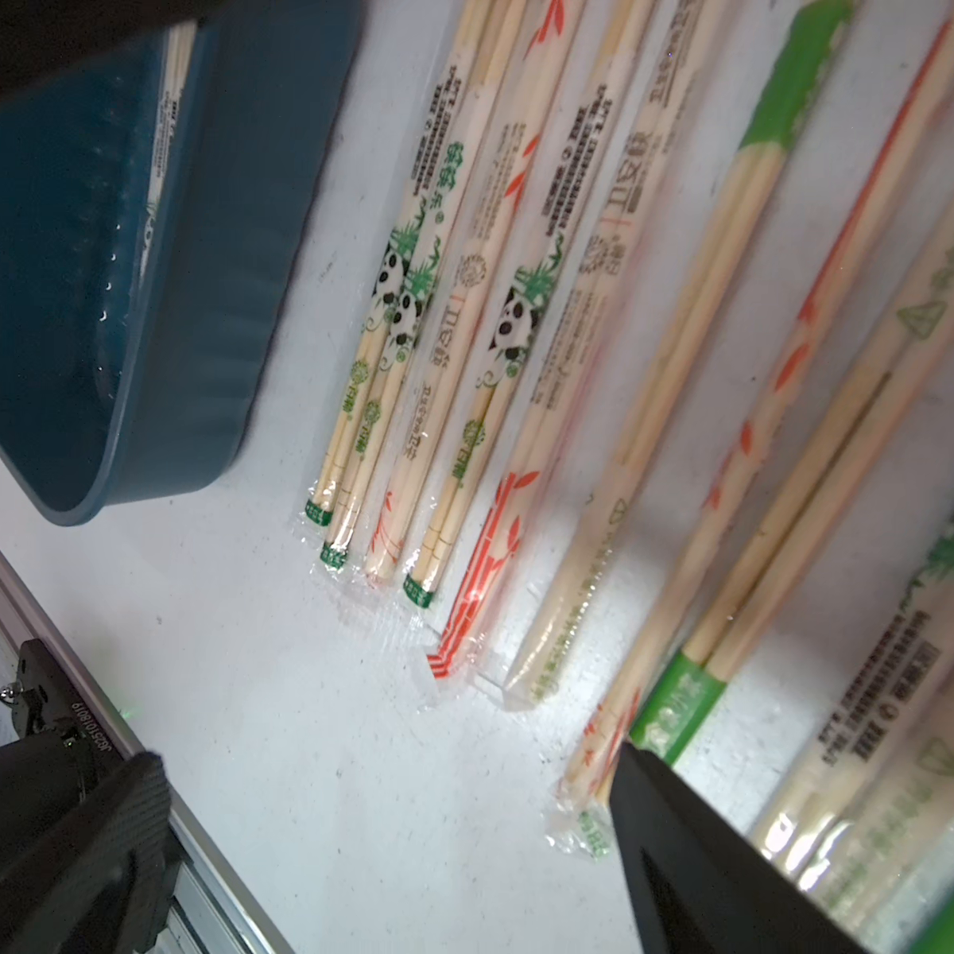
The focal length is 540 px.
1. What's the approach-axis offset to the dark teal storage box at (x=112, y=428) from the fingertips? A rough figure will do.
That'd be 0.10 metres.
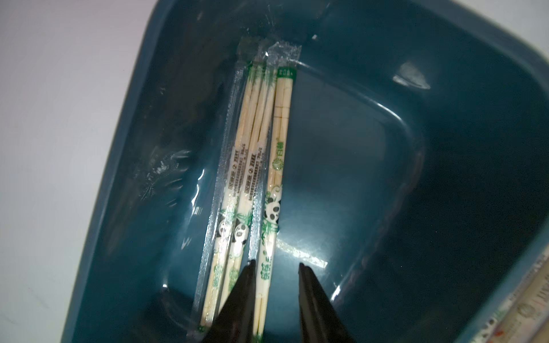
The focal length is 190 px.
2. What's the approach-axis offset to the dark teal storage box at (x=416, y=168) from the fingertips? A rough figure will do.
That'd be 0.05 metres.
